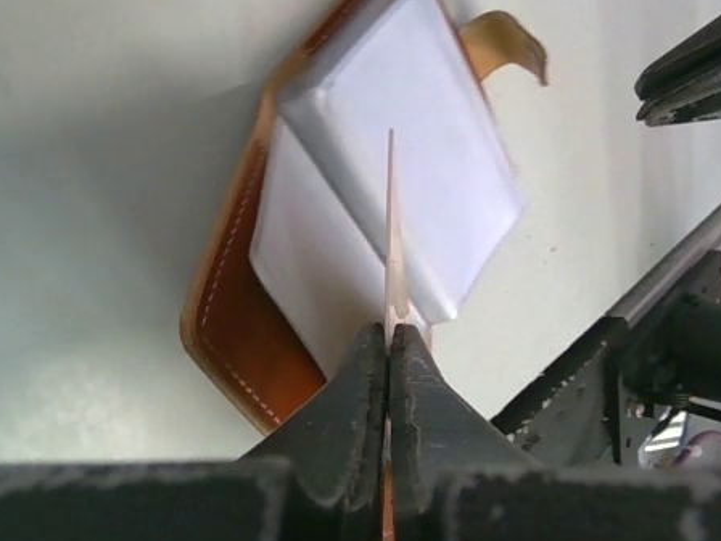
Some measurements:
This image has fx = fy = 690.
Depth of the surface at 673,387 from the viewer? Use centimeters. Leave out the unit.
43

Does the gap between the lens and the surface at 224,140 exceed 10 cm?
yes

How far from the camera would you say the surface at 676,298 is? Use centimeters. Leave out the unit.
43

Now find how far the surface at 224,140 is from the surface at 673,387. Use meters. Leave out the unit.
0.36

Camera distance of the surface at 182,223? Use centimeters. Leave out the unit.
17

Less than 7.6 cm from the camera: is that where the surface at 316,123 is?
no

